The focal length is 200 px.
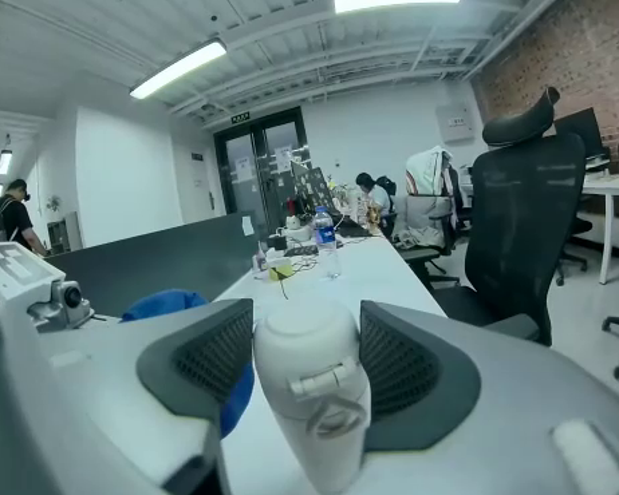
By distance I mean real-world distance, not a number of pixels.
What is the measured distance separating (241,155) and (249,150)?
21.2 cm

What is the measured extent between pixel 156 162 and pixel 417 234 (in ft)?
10.463

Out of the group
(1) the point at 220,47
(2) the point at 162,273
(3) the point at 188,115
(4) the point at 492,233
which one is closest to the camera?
(2) the point at 162,273

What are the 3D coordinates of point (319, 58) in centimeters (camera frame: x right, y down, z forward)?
(14.2, -235.0, 185.9)

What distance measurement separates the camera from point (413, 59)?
199.2 cm

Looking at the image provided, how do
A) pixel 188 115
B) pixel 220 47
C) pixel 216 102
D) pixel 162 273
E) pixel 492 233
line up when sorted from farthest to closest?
pixel 188 115
pixel 216 102
pixel 220 47
pixel 492 233
pixel 162 273

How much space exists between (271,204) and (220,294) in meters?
3.328

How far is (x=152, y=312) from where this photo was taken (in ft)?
0.376

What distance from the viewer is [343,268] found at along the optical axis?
27.79 inches

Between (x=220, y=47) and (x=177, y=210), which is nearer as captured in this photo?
(x=220, y=47)

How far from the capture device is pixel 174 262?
1.502 ft

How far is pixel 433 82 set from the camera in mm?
2350

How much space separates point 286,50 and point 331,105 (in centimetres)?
132.4

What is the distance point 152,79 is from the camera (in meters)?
1.201

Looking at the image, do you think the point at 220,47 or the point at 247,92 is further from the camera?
the point at 247,92

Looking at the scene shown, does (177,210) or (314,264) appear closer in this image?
(314,264)

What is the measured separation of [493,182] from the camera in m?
0.573

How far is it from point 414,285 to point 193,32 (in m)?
2.664

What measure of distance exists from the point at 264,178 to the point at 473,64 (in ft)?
13.620

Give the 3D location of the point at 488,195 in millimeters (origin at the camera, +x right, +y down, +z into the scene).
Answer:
(681, -162, 610)

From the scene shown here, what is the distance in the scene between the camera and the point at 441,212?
1421mm

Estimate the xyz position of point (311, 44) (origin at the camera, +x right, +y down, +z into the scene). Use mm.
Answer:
(37, -2400, 1684)

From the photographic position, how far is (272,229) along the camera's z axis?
3.921 metres
